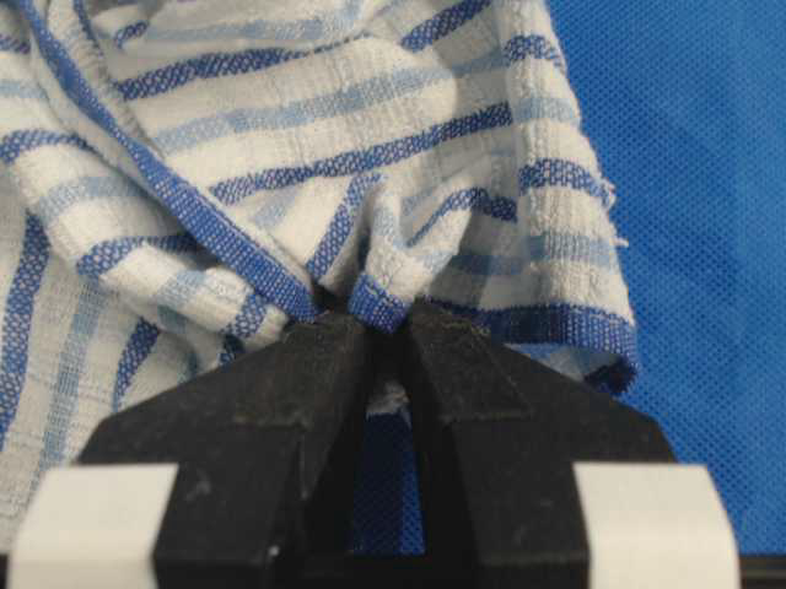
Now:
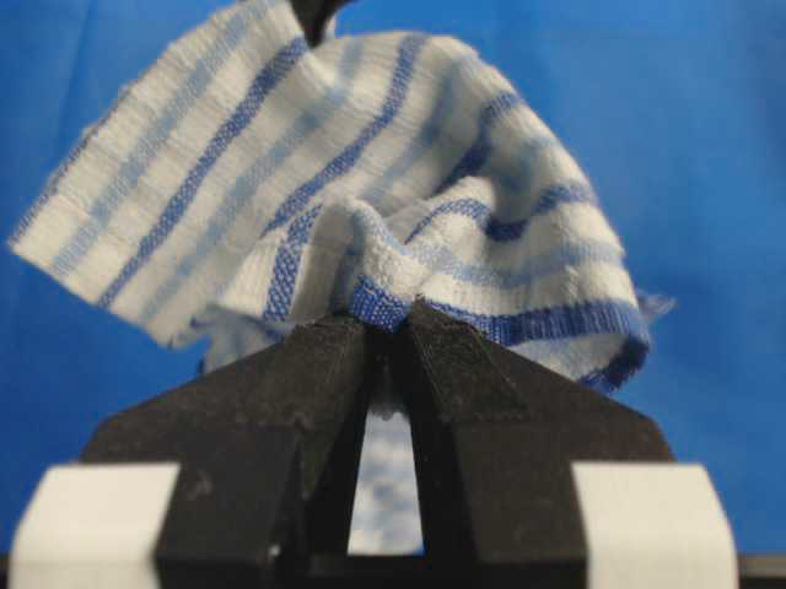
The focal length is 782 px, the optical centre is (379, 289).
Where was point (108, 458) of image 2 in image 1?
on the gripper
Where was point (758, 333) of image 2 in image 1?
out of view
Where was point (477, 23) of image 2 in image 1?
out of view
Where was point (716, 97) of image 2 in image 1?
out of view
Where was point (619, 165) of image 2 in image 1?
out of view
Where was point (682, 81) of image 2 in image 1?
out of view
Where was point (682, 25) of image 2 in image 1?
out of view
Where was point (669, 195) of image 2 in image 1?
out of view
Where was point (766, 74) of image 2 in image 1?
out of view
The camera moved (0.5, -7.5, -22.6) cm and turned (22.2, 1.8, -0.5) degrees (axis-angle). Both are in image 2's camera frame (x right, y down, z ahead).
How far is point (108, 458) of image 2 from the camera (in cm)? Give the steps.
Same point in image 1: it moves with the camera, so can't triangulate
Depth by eye ≈ 9.2 cm
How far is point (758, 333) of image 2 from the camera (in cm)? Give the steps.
Same point in image 1: out of view, so can't triangulate
Depth by eye ≈ 42.4 cm
